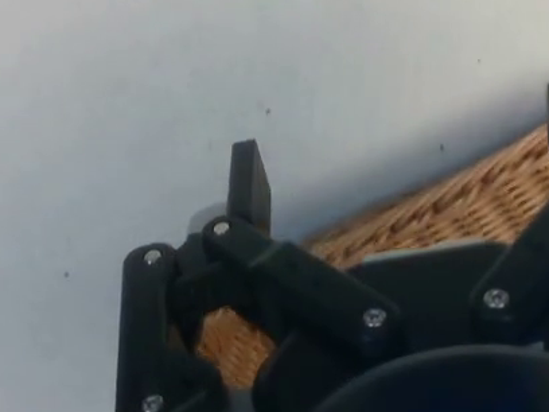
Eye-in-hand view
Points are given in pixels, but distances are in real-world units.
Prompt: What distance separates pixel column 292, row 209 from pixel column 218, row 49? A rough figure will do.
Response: ~104 millimeters

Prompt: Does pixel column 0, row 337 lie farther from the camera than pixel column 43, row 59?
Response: yes

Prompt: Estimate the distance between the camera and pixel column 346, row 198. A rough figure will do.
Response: It's 467 millimeters away.

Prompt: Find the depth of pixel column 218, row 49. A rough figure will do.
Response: Its depth is about 421 millimeters.

